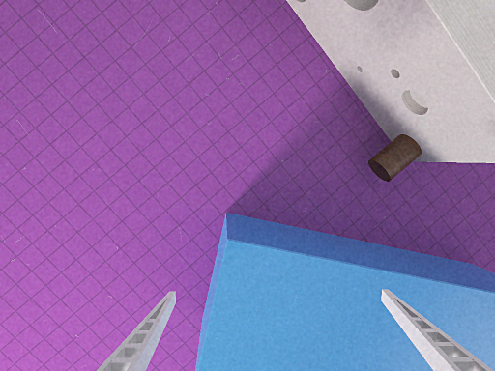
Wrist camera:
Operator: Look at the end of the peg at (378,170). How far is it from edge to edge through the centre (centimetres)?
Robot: 2.4
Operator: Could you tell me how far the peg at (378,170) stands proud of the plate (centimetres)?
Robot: 3.4
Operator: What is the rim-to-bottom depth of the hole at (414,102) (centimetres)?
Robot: 0.8
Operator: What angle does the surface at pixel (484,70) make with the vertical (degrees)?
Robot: 90
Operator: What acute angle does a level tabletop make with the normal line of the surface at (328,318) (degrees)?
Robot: 90
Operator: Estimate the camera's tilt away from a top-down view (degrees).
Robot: 7
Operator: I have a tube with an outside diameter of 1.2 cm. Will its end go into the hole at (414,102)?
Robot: yes
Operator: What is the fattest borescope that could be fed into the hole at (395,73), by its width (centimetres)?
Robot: 0.8
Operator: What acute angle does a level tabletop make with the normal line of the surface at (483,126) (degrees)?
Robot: 0
